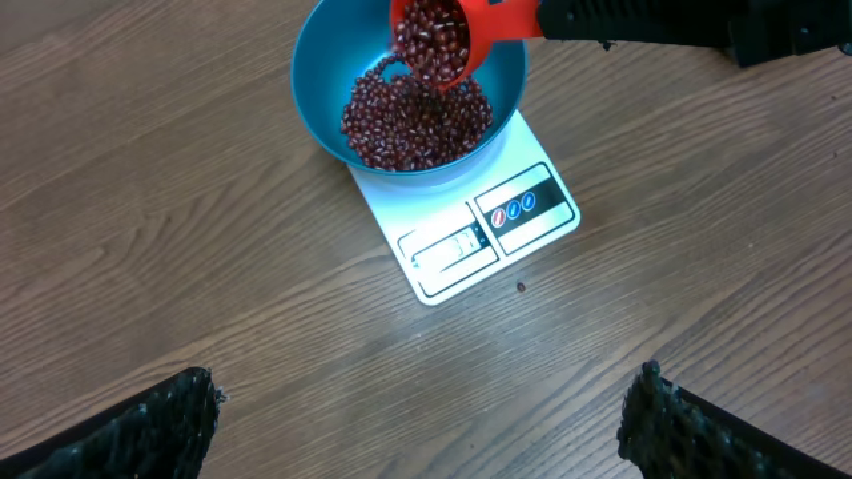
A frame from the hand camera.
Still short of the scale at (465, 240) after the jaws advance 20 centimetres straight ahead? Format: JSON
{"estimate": true}
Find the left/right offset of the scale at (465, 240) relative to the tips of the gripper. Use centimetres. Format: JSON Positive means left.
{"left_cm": -3.1}
